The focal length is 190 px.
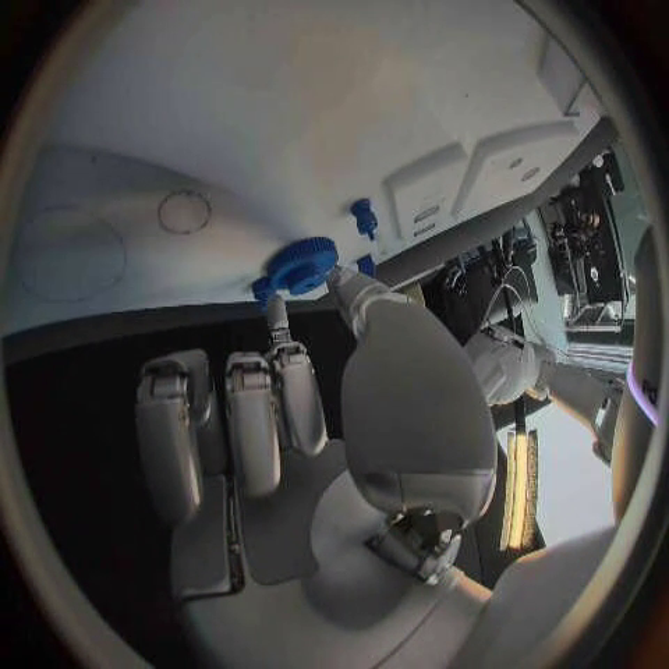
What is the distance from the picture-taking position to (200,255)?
9.0 cm

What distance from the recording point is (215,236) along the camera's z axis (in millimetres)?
83

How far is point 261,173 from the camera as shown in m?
0.063

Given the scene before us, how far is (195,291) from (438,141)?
17.8cm

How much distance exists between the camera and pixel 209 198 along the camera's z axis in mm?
61

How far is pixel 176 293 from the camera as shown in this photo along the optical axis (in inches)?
4.27

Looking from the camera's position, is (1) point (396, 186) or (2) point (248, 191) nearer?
(2) point (248, 191)

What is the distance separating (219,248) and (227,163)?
52 mm

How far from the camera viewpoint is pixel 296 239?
12.4 centimetres

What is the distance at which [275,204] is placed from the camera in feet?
0.275

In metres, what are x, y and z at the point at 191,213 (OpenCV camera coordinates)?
(-0.060, -0.042, 0.062)

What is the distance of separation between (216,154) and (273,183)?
0.029 m

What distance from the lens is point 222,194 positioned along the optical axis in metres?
0.063

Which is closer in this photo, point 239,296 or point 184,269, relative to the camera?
point 184,269

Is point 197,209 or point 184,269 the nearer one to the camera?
point 197,209

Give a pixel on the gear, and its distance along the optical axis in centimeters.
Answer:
(297, 266), 14.3 centimeters

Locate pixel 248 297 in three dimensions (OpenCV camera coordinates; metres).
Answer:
(-0.085, -0.031, 0.186)

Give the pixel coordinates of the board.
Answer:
(279, 113)

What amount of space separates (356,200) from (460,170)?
0.077m
